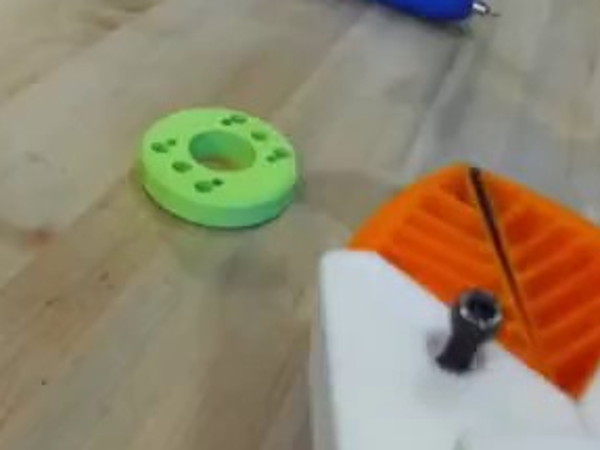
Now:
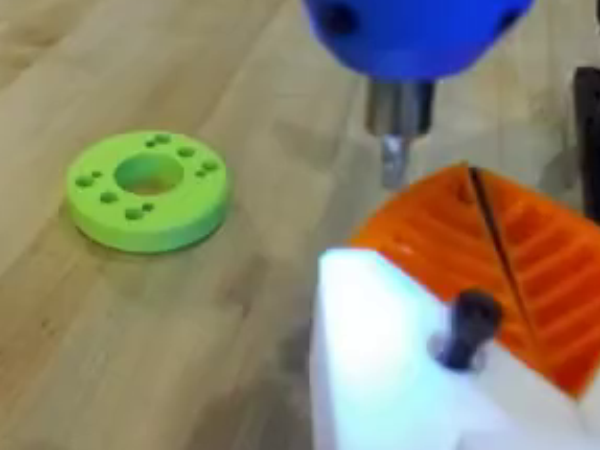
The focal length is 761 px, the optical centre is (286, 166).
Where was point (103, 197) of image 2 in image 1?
[175, 166]
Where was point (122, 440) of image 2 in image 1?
[166, 401]
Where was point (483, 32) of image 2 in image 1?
moved
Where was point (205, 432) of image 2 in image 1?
[247, 408]
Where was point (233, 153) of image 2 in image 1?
[304, 144]
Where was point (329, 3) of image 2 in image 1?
moved
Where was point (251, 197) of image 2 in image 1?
[316, 191]
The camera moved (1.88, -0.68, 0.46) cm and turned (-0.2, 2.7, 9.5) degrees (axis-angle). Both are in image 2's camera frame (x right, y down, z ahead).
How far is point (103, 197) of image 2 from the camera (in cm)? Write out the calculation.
Same point in image 1: (175, 166)
Lens distortion: small
Corrected for the turn = (175, 166) rotated by (0.2, -2.7, -9.5) degrees = (140, 185)
Shift in x = 140 - 103 = 37 px
Pixels from centre = 140 - 286 = -146 px
Depth = (focal length * move right - pixels from centre * move ahead) / shift = (761 * 1.88 - (-146) * 0.46) / 37 = (1430.68 - (-67.16)) / 37 = 1497.84 / 37 = 40.5 cm
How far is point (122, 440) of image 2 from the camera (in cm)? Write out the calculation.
Same point in image 1: (166, 401)
Lens distortion: small
Corrected for the turn = (166, 401) rotated by (0.2, -2.7, -9.5) degrees = (170, 419)
Shift in x = 170 - 122 = 48 px
Pixels from centre = 170 - 286 = -116 px
Depth = (focal length * move right - pixels from centre * move ahead) / shift = (761 * 1.88 - (-116) * 0.46) / 48 = (1430.68 - (-53.36)) / 48 = 1484.04 / 48 = 30.9 cm
